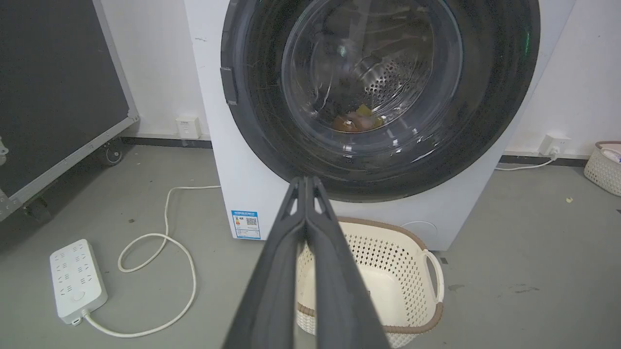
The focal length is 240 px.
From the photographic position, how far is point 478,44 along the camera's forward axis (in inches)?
13.86

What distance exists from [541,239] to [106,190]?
5.131ft

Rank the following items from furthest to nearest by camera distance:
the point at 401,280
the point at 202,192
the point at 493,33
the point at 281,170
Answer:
the point at 202,192 → the point at 401,280 → the point at 281,170 → the point at 493,33

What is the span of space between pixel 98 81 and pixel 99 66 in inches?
2.21

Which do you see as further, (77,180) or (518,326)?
(77,180)

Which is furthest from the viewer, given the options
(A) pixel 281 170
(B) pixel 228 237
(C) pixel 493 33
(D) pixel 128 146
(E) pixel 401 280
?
(D) pixel 128 146

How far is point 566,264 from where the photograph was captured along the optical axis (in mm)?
657

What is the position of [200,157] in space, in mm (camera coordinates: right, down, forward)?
(-506, -50, 1097)

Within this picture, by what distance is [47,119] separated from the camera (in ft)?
2.266

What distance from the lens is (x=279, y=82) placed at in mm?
437

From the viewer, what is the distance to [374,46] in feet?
1.369

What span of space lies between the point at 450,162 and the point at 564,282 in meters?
0.572

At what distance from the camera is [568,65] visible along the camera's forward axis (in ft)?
2.797

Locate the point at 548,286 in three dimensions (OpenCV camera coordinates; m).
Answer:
(0.649, 0.320, 0.603)

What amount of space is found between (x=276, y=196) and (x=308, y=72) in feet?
0.960

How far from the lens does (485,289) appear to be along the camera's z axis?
1.975 ft

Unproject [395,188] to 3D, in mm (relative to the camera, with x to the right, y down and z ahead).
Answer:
(178, 41, 489)

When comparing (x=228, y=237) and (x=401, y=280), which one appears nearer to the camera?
(x=401, y=280)

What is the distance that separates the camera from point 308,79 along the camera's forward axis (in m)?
0.455

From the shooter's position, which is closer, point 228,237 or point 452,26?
point 452,26

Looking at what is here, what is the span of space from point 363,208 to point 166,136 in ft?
3.423

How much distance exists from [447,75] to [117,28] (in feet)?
3.798

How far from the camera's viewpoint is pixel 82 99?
805 millimetres
